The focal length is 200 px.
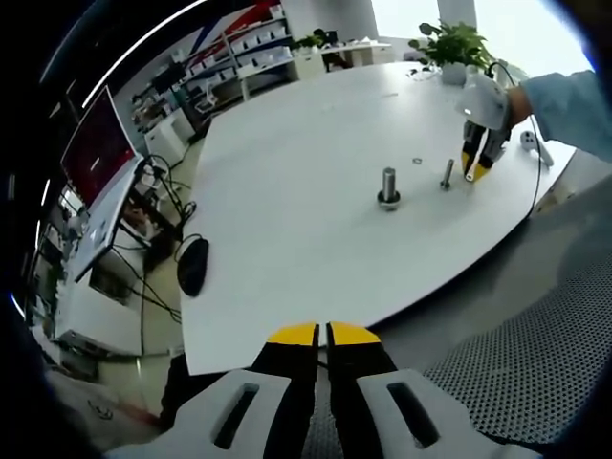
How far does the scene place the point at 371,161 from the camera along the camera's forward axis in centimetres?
37.8

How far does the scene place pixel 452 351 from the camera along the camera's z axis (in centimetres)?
17.5

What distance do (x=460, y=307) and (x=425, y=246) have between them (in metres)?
0.102

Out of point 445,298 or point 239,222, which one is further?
point 239,222

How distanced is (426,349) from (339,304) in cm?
12.7

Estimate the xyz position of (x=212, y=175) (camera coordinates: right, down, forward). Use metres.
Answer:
(-0.299, -0.167, 0.507)

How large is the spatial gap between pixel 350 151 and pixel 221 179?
0.334 metres

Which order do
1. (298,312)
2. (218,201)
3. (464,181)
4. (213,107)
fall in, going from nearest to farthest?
(298,312) → (464,181) → (218,201) → (213,107)

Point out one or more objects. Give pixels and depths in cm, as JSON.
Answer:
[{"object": "thin stud", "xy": [447, 174], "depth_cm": 27.9}, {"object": "thick stud", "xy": [388, 187], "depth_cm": 27.4}]

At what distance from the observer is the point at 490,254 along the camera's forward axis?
228 mm

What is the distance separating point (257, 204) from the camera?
38.4cm

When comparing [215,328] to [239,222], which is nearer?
[215,328]

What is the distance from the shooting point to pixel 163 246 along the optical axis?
1.594 meters

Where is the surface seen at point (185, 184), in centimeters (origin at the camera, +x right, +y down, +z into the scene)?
(-167.3, -62.9, 211.0)

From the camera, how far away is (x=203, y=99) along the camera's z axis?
3003 mm

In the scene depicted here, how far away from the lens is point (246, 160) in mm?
496

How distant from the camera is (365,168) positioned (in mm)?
368

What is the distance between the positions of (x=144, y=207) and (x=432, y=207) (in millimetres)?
841
